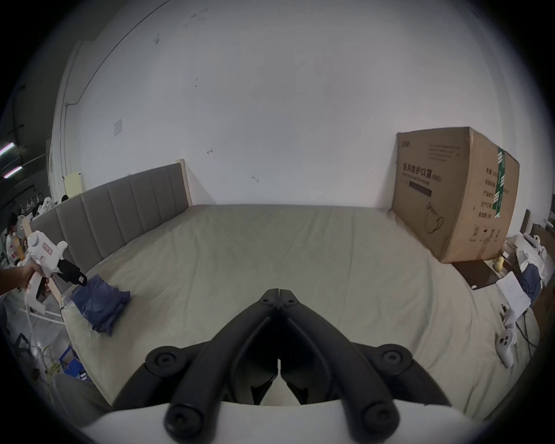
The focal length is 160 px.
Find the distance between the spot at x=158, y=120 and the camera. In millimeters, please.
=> around 1005 millimeters
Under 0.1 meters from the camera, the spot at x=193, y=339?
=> no
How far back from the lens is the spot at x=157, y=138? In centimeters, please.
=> around 107.6 centimeters
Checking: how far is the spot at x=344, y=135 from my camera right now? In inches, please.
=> around 33.2 inches
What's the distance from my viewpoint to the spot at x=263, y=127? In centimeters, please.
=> around 92.0 centimeters
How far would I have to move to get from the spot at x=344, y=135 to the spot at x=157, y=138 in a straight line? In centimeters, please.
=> around 148.7 centimeters
